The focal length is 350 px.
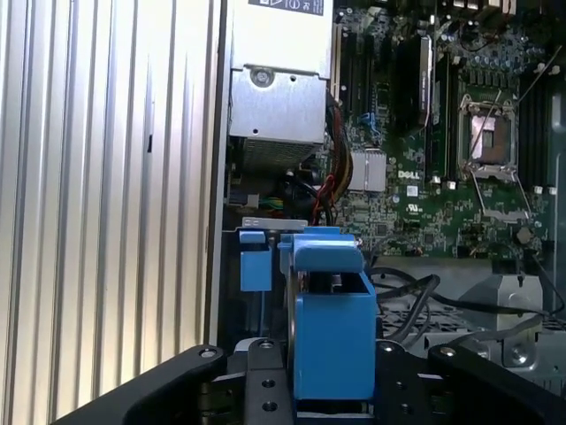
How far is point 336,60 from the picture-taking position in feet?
1.231

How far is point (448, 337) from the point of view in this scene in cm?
31.0

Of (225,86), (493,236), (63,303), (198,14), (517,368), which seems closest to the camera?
(225,86)

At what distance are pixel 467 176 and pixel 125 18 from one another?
0.420 m

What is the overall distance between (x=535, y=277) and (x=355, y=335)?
0.319 metres

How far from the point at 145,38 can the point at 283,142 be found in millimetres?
254

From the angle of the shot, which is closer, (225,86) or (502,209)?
(225,86)

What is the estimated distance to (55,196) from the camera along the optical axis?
0.353 metres

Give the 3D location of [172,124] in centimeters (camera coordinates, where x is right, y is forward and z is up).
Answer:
(-11.8, 37.8, 10.0)

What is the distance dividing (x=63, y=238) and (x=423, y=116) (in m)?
0.375

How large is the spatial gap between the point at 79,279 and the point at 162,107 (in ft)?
0.652

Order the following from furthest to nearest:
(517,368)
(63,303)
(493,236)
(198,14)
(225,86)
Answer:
(493,236) → (198,14) → (63,303) → (517,368) → (225,86)

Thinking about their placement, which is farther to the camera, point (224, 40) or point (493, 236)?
point (493, 236)

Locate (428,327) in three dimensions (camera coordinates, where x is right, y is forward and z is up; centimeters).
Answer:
(13.7, 32.7, -10.3)

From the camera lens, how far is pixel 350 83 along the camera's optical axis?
0.383 metres

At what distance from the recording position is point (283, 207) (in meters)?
0.316

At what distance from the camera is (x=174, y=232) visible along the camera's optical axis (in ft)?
1.229

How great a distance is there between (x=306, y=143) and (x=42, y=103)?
0.296 meters

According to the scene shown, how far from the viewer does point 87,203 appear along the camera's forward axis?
35.9cm

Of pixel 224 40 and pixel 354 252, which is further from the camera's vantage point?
pixel 224 40

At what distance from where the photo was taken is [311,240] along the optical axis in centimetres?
10.0

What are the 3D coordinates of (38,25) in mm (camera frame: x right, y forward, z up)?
(-250, 355, 196)

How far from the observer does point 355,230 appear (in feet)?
1.251
